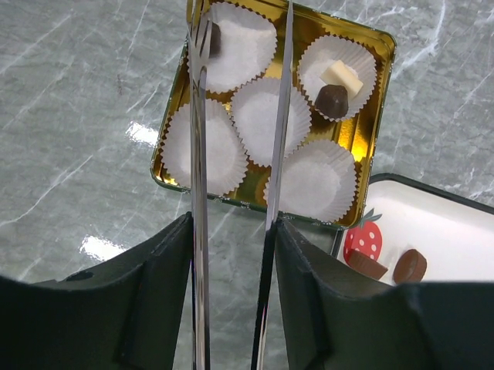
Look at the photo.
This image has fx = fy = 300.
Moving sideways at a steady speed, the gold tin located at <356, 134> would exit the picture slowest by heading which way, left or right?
Left.

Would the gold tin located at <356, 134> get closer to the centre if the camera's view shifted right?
Yes.

